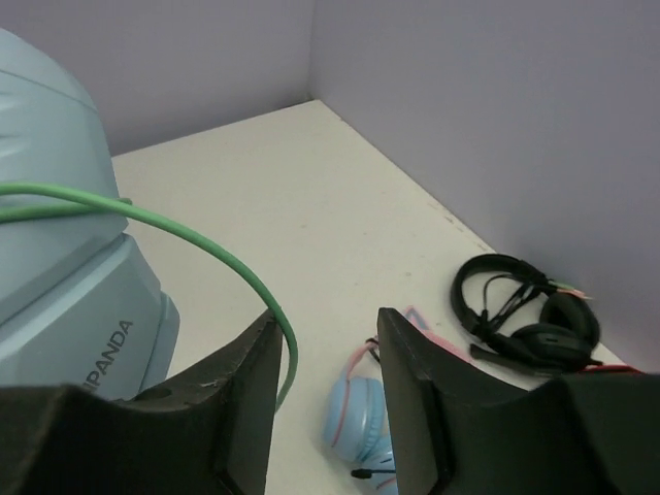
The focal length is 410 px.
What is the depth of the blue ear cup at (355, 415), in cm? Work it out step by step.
True size ≈ 7.9 cm
Endpoints: (347, 460), (362, 378)
Size in pixels = √((362 − 347)² + (460 − 378)²) = 83 px
Depth = focal length × true size / size in pixels = 410 × 7.9 / 83 = 39.0 cm
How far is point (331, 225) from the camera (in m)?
0.654
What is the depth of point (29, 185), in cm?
10.3
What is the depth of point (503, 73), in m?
0.536
